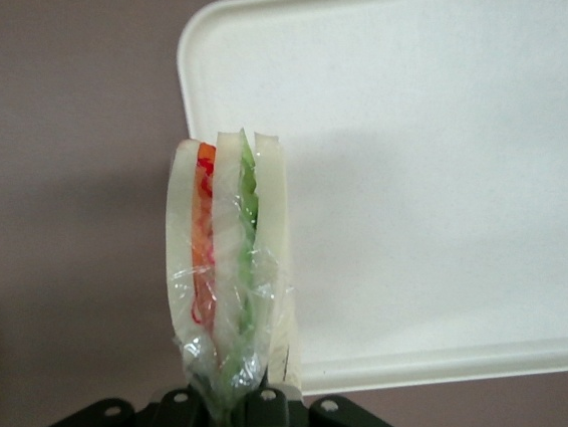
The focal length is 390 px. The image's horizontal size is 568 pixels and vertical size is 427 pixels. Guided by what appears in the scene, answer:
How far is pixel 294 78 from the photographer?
24.7 cm

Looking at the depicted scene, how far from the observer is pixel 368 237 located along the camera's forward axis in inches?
10.58

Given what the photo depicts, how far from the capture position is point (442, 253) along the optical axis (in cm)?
27.0

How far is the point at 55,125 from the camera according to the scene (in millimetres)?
260

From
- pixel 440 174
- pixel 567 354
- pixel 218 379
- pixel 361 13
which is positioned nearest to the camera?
pixel 218 379

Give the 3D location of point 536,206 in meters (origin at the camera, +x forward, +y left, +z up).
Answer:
(0.261, -0.170, 0.005)

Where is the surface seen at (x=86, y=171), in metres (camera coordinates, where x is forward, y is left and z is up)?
(0.267, 0.135, 0.029)

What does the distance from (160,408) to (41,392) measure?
0.271m

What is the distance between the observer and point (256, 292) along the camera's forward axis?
131mm

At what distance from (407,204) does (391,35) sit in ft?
0.353

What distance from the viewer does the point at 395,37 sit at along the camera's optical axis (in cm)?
24.0

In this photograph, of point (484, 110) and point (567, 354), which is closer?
point (484, 110)

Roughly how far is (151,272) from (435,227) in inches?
8.01

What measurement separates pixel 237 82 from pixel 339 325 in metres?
0.182

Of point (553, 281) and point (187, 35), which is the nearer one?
point (187, 35)

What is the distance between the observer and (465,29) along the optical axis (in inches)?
9.35

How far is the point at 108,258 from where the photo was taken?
11.06 inches

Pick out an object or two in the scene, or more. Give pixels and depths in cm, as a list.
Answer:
- sandwich (227,270): 13.1 cm
- tray (443,169): 25.7 cm
